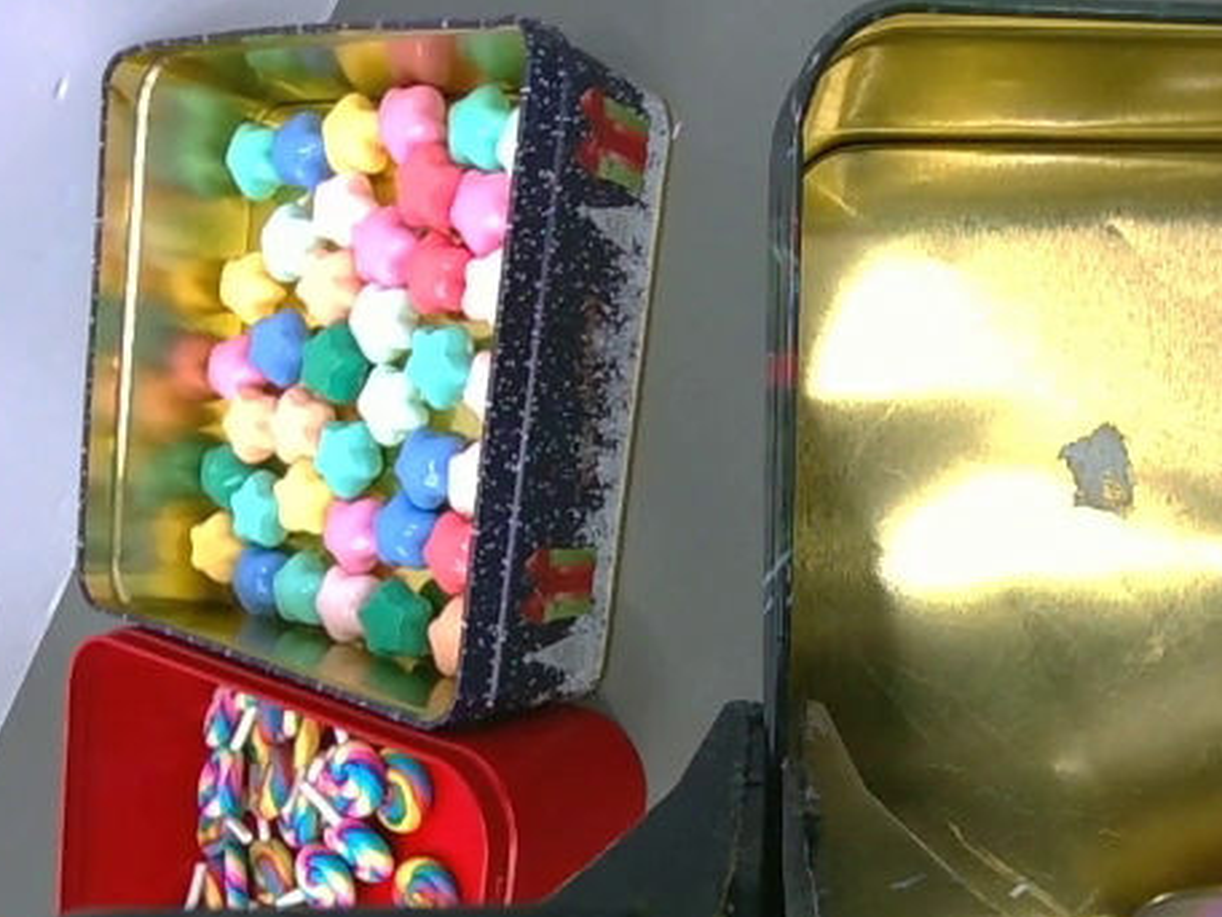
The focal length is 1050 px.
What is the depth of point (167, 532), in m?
0.35
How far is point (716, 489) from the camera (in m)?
0.28
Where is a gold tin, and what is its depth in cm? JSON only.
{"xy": [1188, 323], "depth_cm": 18.6}
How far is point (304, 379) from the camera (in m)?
0.32
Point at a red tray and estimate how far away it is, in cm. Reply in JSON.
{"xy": [537, 792], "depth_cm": 25.7}
